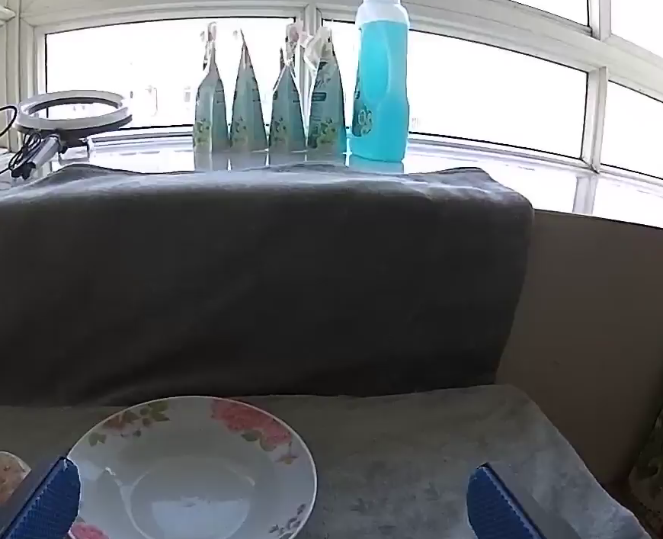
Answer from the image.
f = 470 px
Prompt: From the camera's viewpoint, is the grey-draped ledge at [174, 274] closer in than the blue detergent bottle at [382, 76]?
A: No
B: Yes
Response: B: Yes

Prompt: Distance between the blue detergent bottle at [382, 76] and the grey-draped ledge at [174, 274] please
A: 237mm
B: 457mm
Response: B: 457mm

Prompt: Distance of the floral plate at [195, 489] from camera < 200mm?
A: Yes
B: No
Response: B: No

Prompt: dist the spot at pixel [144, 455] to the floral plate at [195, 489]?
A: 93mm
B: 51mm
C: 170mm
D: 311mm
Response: B: 51mm

